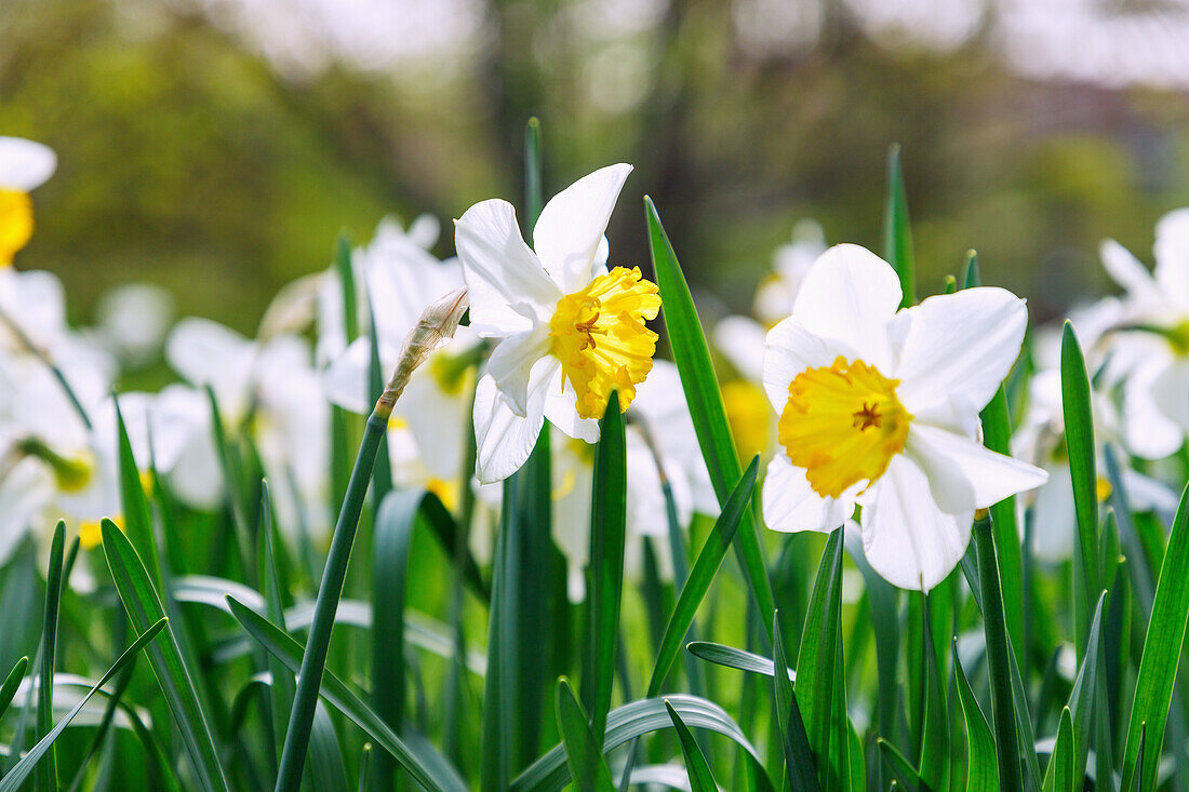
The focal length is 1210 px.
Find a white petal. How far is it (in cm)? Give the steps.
Location: (966, 470)
Opposite edges: (905, 447), (1034, 487)
Size in the image = sqrt((1034 - 905)^2 + (487 - 447)^2) = 135 px
Actual size ≈ 3.2 cm
Depth = focal length * actual size / size in the image = 1210 * 3.2 / 135 = 28.7 cm
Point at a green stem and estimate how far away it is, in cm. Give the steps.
Location: (330, 607)
Opposite edges: (283, 790), (379, 404)
Size in the image = sqrt((379 - 283)^2 + (790 - 404)^2) = 398 px
Actual size ≈ 9.9 cm
Depth = focal length * actual size / size in the image = 1210 * 9.9 / 398 = 30.1 cm
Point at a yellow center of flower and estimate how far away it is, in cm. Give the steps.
Location: (605, 338)
Opposite edges: (586, 417), (623, 267)
Size in the image = sqrt((623 - 586)^2 + (417 - 267)^2) = 154 px
Actual size ≈ 4.2 cm
Depth = focal length * actual size / size in the image = 1210 * 4.2 / 154 = 33.0 cm
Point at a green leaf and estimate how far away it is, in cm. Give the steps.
Location: (705, 403)
Opposite edges: (644, 200), (770, 625)
Size in the image = sqrt((770 - 644)^2 + (625 - 200)^2) = 443 px
Actual size ≈ 13.0 cm
Depth = focal length * actual size / size in the image = 1210 * 13.0 / 443 = 35.5 cm
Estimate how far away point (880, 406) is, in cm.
30.5
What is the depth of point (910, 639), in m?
0.400
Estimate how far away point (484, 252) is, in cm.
30.5
